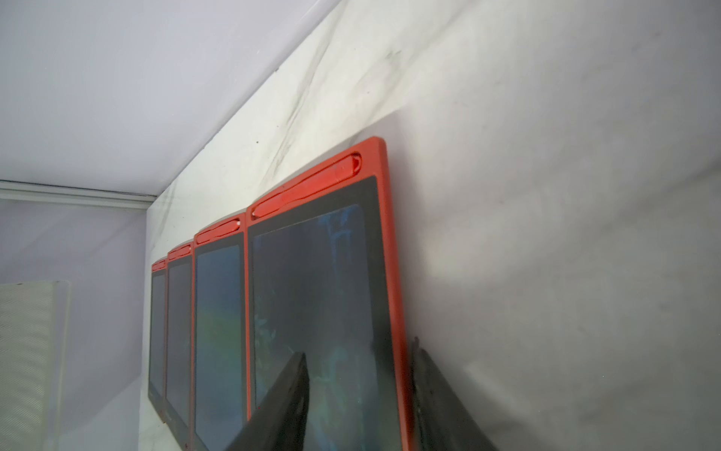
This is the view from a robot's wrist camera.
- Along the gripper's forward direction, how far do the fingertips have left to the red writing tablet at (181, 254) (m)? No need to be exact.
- About 0.22 metres
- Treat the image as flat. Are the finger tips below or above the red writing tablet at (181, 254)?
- Below
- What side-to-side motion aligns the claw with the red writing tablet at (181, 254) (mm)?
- Left: 235 millimetres
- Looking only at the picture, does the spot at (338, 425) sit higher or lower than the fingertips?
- Lower
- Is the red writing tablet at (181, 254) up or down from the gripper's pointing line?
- Down
